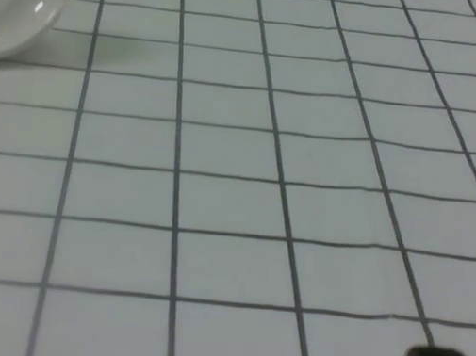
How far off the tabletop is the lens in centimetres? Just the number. 23.0
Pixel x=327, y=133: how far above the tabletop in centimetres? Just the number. 0.0
